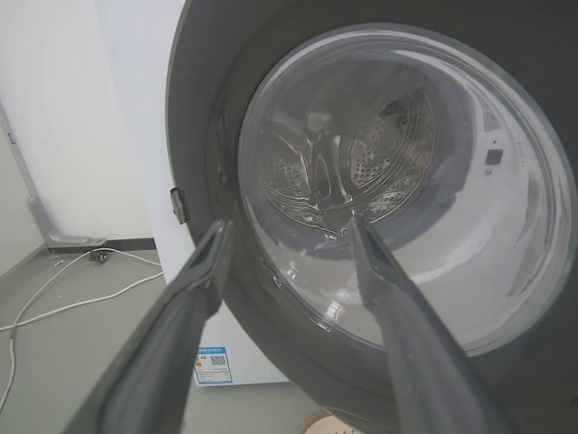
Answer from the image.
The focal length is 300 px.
The distance between the lens and point column 50, row 378 is six hundred ninety-one millimetres.
Point column 80, row 389 lies at roughly six hundred forty-six millimetres from the camera.
The distance separating point column 82, row 43 and point column 80, row 389 is roughly nine hundred two millimetres.
In this image, the depth of point column 30, row 105 is roughly nine hundred eleven millimetres.
